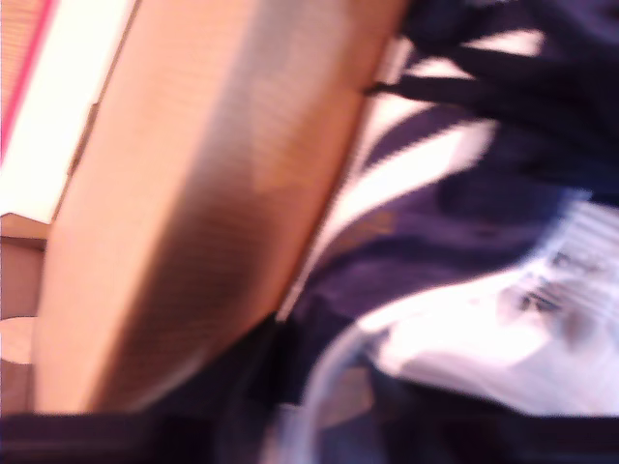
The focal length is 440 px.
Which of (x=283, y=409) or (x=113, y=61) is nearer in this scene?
(x=283, y=409)

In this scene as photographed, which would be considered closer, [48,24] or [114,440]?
[114,440]

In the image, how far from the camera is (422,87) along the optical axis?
0.111m

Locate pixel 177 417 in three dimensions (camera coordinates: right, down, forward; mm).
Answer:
(-19, 26, 61)

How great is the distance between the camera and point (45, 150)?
26.1 cm

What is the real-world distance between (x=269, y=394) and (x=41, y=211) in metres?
0.227

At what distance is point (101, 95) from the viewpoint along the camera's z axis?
10.35 inches

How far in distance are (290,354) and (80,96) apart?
0.227 m

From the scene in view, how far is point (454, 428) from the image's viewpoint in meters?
0.070

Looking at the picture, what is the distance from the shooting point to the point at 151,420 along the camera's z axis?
5.6 cm

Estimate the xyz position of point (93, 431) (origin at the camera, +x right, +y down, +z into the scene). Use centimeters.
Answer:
(-2.7, 2.5, 5.5)

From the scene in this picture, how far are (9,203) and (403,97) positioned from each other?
25.2 cm

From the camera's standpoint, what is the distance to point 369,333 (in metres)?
0.103

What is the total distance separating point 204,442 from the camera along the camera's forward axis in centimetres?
7.0

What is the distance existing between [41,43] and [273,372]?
0.788 ft

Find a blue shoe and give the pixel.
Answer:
(464, 193)

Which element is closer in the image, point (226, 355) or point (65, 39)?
point (226, 355)

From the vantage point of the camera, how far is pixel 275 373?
113 mm
